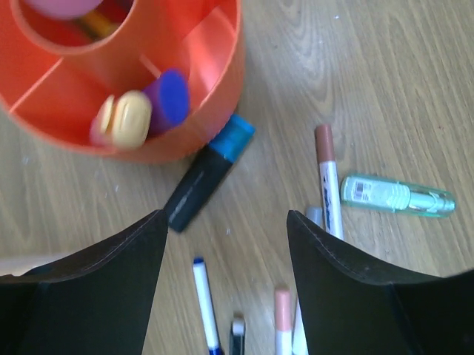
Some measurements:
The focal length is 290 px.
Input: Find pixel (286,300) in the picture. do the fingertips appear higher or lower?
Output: higher
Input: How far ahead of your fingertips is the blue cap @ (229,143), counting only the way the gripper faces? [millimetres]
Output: 87 millimetres
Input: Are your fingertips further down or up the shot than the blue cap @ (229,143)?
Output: down
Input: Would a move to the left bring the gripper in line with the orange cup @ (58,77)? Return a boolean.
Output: true
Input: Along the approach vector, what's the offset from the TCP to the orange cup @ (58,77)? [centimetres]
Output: 6.7 centimetres
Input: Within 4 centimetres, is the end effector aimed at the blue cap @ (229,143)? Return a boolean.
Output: true
